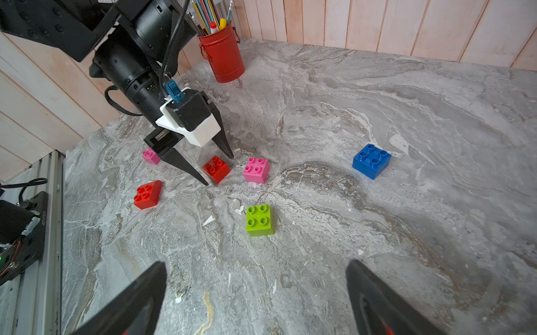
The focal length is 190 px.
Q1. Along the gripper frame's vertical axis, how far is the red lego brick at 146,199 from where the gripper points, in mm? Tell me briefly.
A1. Go 105 millimetres down.

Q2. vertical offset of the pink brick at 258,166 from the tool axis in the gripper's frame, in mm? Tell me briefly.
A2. Shift 46 millimetres down.

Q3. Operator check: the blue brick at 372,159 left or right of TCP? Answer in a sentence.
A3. In this image, the blue brick at 372,159 sits on the gripper's right.

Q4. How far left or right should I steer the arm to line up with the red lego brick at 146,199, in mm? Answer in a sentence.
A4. The left/right displacement of the red lego brick at 146,199 relative to the tool tip is 193 millimetres left.

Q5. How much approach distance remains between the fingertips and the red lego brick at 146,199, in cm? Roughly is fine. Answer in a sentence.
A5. The red lego brick at 146,199 lies ahead of the gripper tips, along the gripper axis, by 20 centimetres.

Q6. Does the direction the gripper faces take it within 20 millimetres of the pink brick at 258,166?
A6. no

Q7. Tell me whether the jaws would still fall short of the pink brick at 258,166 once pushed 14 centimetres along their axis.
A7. yes

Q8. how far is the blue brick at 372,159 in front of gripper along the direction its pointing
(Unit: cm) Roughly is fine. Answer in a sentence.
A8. In the gripper's forward direction, the gap from the tips to the blue brick at 372,159 measures 16 centimetres.

